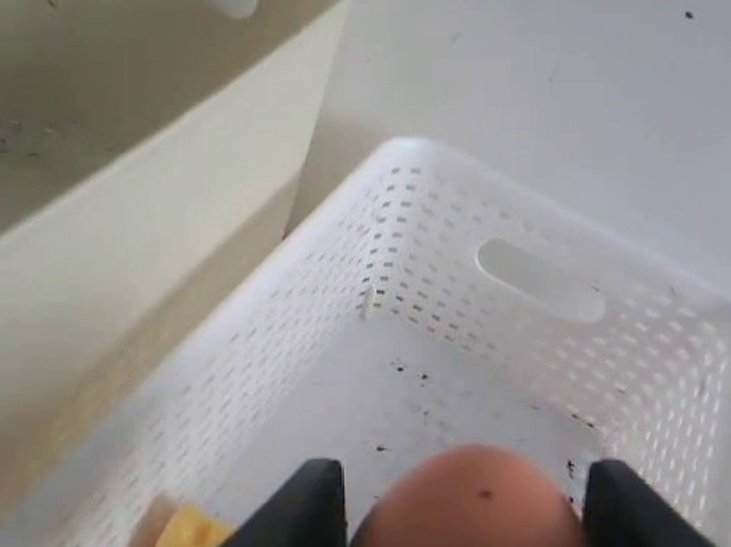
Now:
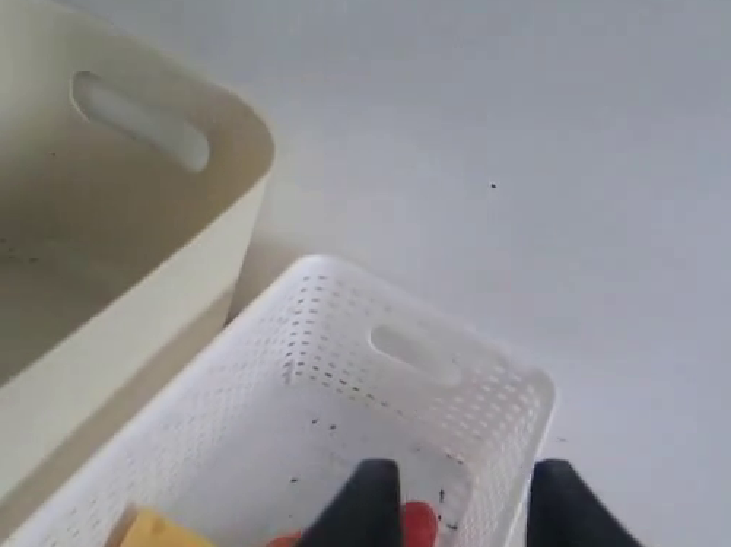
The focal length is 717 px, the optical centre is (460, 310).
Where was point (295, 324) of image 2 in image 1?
[377, 237]
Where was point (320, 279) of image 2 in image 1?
[413, 173]
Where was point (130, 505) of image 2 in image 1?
[161, 493]
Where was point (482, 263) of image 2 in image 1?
[652, 144]
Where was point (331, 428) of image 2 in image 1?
[423, 378]
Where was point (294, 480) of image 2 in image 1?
[379, 449]
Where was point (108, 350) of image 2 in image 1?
[113, 253]
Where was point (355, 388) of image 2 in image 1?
[452, 325]
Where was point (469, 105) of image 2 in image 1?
out of view
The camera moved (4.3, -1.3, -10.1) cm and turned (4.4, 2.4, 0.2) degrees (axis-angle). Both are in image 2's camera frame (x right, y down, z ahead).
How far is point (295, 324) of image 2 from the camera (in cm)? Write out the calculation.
Match in image 1: (377, 237)
Lens distortion: small
Without the rotation = (377, 237) rotated by (-4.4, -2.4, -0.2) degrees = (347, 292)
Disparity in x = 347 − 295 = 52 px
Pixels from centre = 347 − 460 = -113 px
Depth = (focal length × move right − pixels from centre × move ahead) / disparity = (717 × 4.3 − (-113) × (-10.1)) / 52 = (3083.1 − 1141.3) / 52 = 1941.8 / 52 = 37.3 cm
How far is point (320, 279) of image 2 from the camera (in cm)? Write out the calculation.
Match in image 1: (413, 173)
Lens distortion: small
Without the rotation = (413, 173) rotated by (-4.4, -2.4, -0.2) degrees = (383, 229)
Disparity in x = 383 − 320 = 63 px
Pixels from centre = 383 − 460 = -77 px
Depth = (focal length × move right − pixels from centre × move ahead) / disparity = (717 × 4.3 − (-77) × (-10.1)) / 63 = (3083.1 − 777.7) / 63 = 2305.4 / 63 = 36.6 cm
